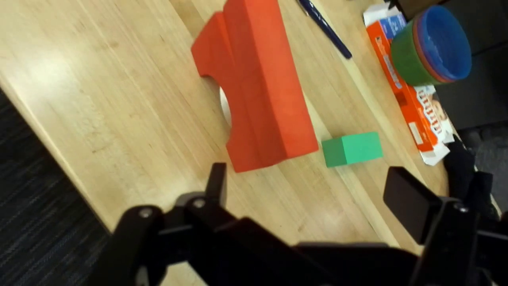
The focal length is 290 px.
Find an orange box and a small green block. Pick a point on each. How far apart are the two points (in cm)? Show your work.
Orange box: at (405, 91), depth ≈ 49.5 cm
Small green block: at (353, 148), depth ≈ 38.3 cm
Offset across the image ≈ 15.8 cm
Depth offset = 49.5 - 38.3 = 11.2 cm
Straight-line distance = √(offset across the image² + depth offset²) = √(15.8² + 11.2²) = 19.4 cm
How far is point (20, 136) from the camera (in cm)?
108.3
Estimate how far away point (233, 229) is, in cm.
9.1
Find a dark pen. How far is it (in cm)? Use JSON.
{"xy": [326, 29], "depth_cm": 44.6}
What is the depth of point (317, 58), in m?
0.44
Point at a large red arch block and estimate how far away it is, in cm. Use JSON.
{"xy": [270, 87], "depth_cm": 23.8}
